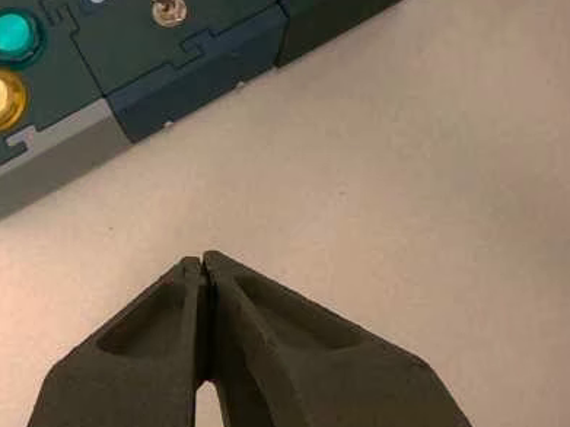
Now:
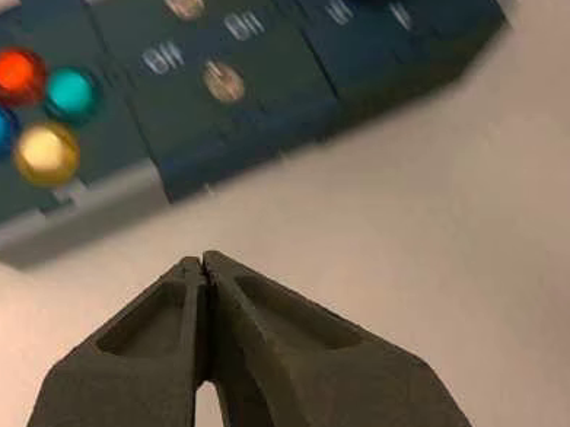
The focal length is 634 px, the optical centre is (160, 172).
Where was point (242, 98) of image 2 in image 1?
[188, 23]
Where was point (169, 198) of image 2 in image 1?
[128, 135]
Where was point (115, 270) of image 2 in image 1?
[82, 212]
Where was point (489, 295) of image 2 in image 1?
[454, 198]
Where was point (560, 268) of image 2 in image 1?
[522, 165]
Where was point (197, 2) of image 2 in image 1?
out of view
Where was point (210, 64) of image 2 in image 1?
out of view
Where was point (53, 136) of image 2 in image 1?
out of view
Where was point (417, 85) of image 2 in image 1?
out of view
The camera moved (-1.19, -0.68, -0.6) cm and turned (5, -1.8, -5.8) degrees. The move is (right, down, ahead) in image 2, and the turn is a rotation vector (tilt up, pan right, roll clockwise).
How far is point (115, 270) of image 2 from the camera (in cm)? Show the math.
Same point in image 1: (82, 212)
Lens distortion: small
Without the rotation = (82, 212) rotated by (-5, 1.8, 5.8) degrees = (95, 261)
Parallax in x = 95 - 115 = -20 px
Pixels from centre = 95 - 160 = -65 px
Depth = (focal length · move right - pixels from centre · move ahead) / parallax = (634 · (-1.19) - (-65) · (-0.6)) / (-20) = (-754.46 - 39) / (-20) = -793.46 / (-20) = 39.7 cm
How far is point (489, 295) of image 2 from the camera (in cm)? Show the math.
Same point in image 1: (454, 198)
Lens distortion: small
Without the rotation = (454, 198) rotated by (-5, 1.8, 5.8) degrees = (474, 286)
Parallax in x = 474 - 489 = -15 px
Pixels from centre = 474 - 160 = 314 px
Depth = (focal length · move right - pixels from centre · move ahead) / parallax = (634 · (-1.19) - 314 · (-0.6)) / (-15) = (-754.46 - (-188.4)) / (-15) = -566.06 / (-15) = 37.7 cm
